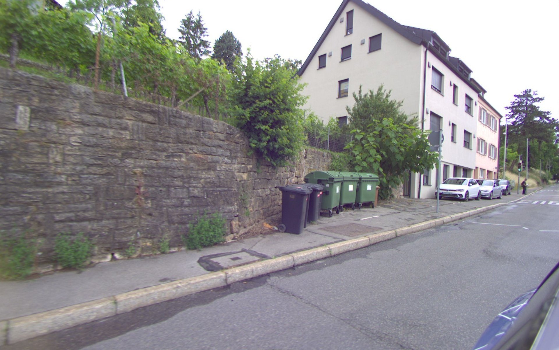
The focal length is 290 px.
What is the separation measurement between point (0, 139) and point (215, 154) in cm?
317

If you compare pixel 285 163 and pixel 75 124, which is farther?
pixel 285 163

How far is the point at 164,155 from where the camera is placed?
17.1 ft

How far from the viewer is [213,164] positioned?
230 inches

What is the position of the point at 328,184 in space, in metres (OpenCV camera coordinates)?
(1.72, 0.41, 9.36)

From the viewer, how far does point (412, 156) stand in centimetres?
1440

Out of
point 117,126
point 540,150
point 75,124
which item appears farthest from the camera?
point 540,150

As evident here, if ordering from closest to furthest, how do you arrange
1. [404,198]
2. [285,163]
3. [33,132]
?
[33,132] → [285,163] → [404,198]

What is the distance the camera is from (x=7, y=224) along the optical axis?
3.70m

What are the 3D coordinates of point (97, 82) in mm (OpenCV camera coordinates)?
(-2961, -1425, 4811)

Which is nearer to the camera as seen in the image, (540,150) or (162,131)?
(162,131)

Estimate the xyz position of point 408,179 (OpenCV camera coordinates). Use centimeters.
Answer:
(825, 49, 1800)

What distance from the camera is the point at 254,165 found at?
22.9 ft

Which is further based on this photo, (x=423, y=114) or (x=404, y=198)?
(x=423, y=114)

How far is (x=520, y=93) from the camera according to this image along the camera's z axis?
64.7 metres

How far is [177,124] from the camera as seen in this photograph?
547 centimetres

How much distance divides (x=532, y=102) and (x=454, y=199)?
223 feet

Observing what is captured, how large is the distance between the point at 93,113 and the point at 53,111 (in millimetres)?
506

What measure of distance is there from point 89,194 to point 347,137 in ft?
51.0

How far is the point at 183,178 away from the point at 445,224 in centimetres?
859

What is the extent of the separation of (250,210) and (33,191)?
3820 millimetres

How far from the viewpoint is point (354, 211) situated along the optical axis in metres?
10.7

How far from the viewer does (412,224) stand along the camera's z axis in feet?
28.0
